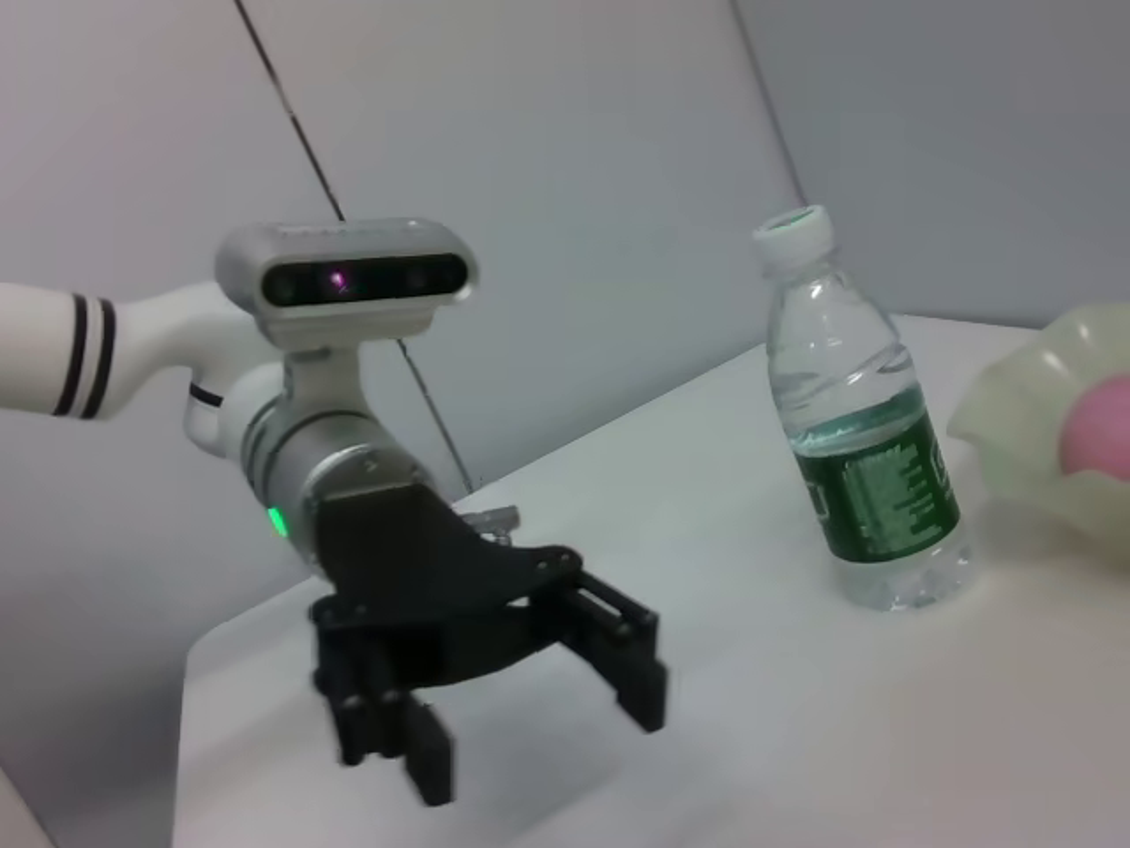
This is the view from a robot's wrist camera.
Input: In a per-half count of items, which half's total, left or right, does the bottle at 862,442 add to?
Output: right
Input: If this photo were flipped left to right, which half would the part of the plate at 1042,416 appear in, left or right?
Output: left
